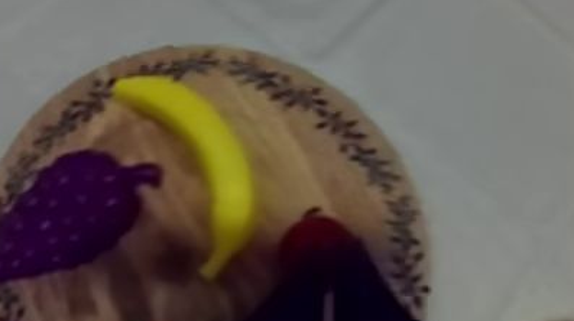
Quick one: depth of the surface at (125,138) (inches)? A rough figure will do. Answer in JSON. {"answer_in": 15}
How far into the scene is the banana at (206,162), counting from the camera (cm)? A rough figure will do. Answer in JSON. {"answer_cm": 35}
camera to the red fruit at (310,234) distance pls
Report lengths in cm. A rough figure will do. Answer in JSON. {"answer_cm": 33}
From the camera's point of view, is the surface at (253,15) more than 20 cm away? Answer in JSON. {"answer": true}
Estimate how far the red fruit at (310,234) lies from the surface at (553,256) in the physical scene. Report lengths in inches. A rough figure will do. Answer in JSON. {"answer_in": 8}
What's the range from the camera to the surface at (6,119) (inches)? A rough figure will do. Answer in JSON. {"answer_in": 15}
